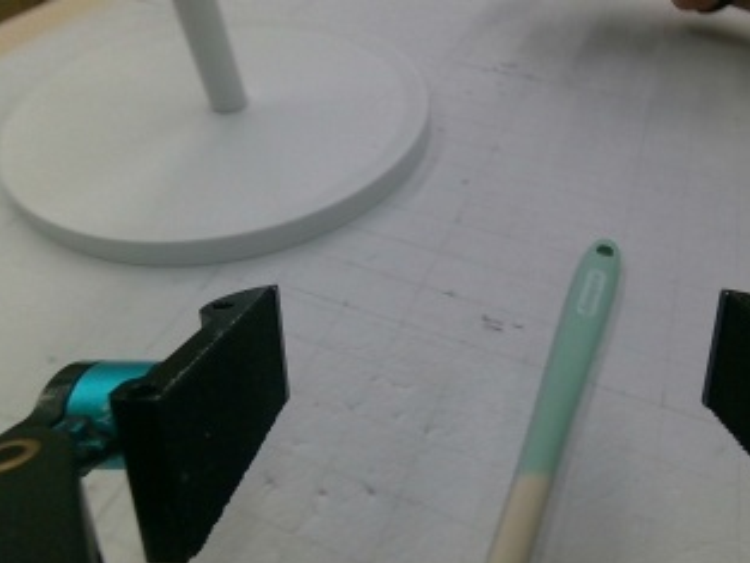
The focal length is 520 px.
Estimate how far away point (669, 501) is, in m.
0.153
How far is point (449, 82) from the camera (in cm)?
31.4
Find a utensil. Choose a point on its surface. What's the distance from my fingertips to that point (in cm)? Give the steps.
Where the fingertips would meet: pixel (487, 322), depth ≈ 11.4 cm
Utensil: pixel (559, 389), depth ≈ 17.4 cm
Forward = object depth − fingertip depth = 17.4 − 11.4 = 6.0 cm
Right of the fingertips ≈ 2.9 cm
Down from the fingertips ≈ 2.6 cm
Total distance = √(forward² + right² + down²) = √(6.0² + 2.9² + 2.6²) = 7.2 cm
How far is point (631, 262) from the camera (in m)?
0.218
